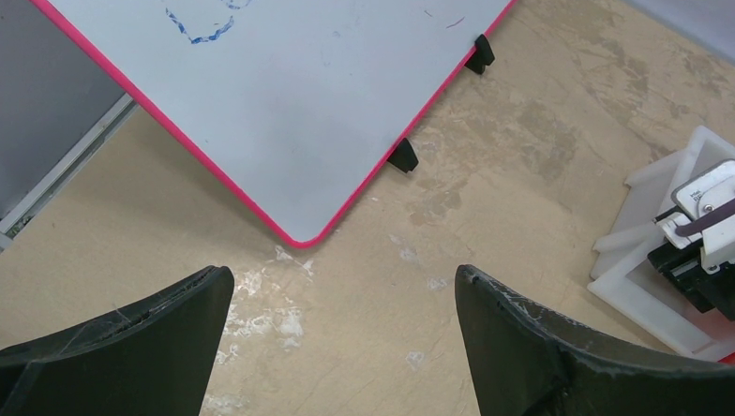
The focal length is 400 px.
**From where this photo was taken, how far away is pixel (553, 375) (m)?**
The depth is 0.075 meters.

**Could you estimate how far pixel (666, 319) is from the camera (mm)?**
It's 355 millimeters away.

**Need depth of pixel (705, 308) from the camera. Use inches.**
It's roughly 13.7 inches from the lens.

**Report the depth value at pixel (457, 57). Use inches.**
That's 15.8 inches.

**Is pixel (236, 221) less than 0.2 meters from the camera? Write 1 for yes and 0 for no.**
0

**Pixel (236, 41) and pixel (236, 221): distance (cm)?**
Looks like 15.7 centimeters.

